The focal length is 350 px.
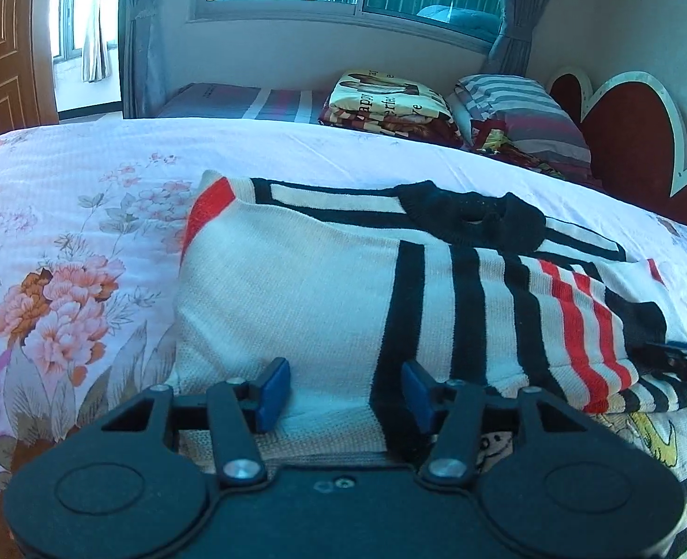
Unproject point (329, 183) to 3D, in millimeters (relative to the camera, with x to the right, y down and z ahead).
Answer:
(-13, -89, 316)

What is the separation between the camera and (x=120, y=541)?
0.116 feet

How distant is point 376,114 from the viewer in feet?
3.600

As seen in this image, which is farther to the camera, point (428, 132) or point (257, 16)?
point (257, 16)

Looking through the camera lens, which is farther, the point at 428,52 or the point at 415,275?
the point at 428,52

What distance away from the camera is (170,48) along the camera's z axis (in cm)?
133.5

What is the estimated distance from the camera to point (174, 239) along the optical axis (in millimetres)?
229

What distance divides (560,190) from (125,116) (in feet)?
6.360

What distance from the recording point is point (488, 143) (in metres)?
1.157

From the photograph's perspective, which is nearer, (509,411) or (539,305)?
(509,411)

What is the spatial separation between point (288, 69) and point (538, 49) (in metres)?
1.350

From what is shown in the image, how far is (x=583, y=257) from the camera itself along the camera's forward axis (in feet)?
0.934

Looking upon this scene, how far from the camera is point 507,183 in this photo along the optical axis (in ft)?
1.276

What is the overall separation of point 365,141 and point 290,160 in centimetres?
11.4

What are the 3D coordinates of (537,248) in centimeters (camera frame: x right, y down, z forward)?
(17.4, -2.9, 27.8)

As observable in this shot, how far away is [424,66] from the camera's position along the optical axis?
1512mm

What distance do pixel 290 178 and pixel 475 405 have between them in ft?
0.899

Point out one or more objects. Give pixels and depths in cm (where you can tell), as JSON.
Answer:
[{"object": "folded blanket", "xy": [392, 104], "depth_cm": 108.8}, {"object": "red headboard", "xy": [635, 132]}]
